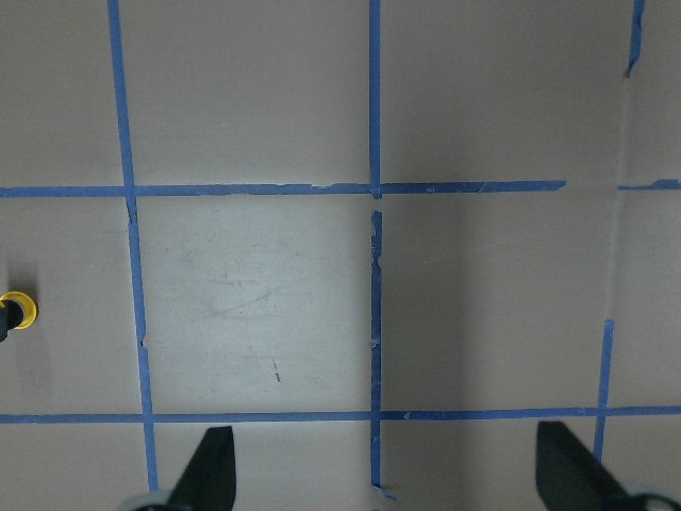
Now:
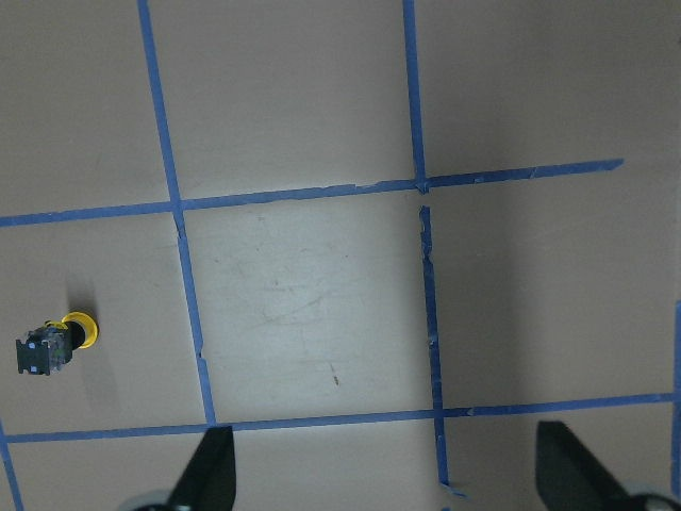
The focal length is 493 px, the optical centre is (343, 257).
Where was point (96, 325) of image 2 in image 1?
[35, 306]
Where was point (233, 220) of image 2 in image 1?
[186, 210]
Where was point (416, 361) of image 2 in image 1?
[358, 362]
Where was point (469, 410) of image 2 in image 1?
[406, 413]
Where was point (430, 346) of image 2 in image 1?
[372, 348]
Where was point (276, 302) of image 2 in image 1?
[223, 295]
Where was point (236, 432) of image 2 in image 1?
[173, 425]
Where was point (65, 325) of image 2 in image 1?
[3, 303]
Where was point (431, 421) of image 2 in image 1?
[368, 422]
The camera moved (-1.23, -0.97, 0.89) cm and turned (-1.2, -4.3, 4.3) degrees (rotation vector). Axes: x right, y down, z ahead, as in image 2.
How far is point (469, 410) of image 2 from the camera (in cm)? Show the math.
Match in image 1: (406, 413)
Lens distortion: small
Corrected for the turn = (406, 413) rotated by (1.2, 4.3, -4.3) degrees = (455, 397)
Parallax in x = 455 - 469 = -14 px
Pixels from centre = 455 - 343 = 112 px
Depth = (focal length * move right - pixels from centre * move ahead) / parallax = (493 * (-1.23) - 112 * 0.89) / (-14) = (-606.39 - 99.68) / (-14) = -706.07 / (-14) = 50.4 cm
